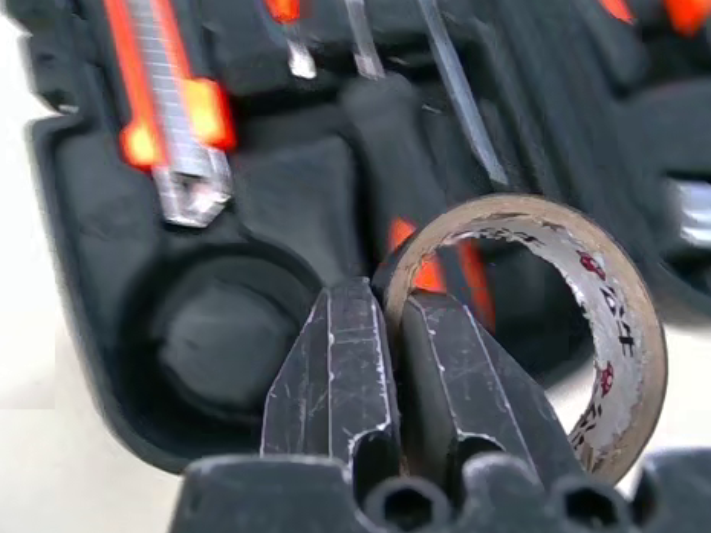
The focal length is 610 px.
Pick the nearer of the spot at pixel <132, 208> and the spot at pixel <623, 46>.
the spot at pixel <132, 208>
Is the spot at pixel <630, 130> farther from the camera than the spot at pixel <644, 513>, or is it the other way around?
the spot at pixel <630, 130>
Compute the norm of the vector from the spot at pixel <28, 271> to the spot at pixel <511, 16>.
6 inches
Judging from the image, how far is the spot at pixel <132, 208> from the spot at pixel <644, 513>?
6 inches
